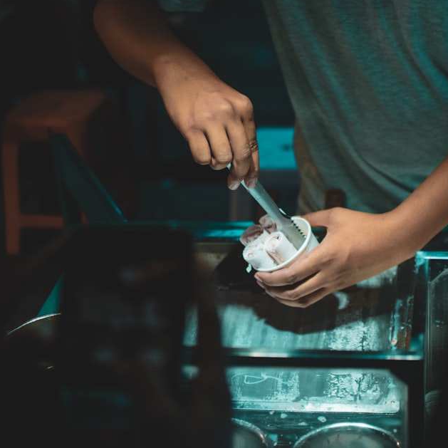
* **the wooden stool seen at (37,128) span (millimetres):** 466
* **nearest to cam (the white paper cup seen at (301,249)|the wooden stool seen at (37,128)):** white paper cup
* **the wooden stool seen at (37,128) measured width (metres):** 0.255
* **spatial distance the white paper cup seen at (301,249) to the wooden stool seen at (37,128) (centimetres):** 153.3
